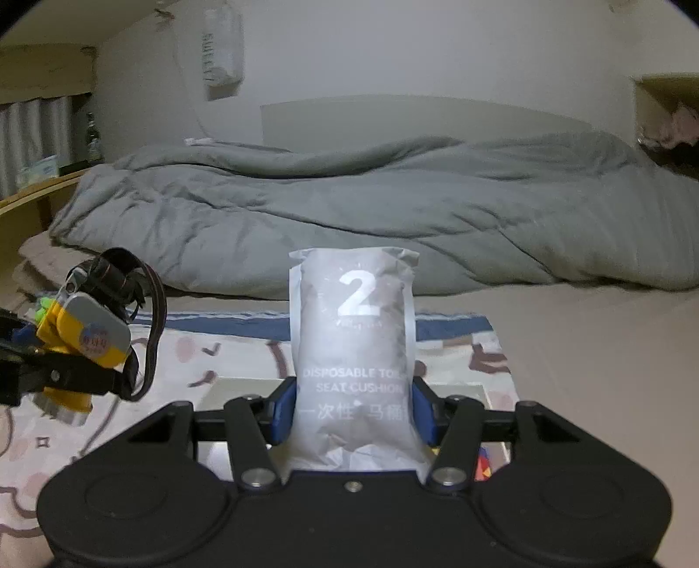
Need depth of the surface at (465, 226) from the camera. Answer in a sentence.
The distance between the lens and the surface at (465, 226) is 53.7 cm.
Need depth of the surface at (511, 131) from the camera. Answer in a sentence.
The distance between the lens and the surface at (511, 131) is 86.4 cm.
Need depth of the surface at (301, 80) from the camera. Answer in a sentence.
The distance between the lens and the surface at (301, 80) is 88.2 cm.
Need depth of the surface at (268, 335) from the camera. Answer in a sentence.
The distance between the lens and the surface at (268, 335) is 41.8 cm.
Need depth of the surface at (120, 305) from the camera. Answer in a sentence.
The distance between the lens and the surface at (120, 305) is 13.1 cm.
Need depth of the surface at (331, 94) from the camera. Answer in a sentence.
The distance between the lens and the surface at (331, 94) is 90.1 cm.
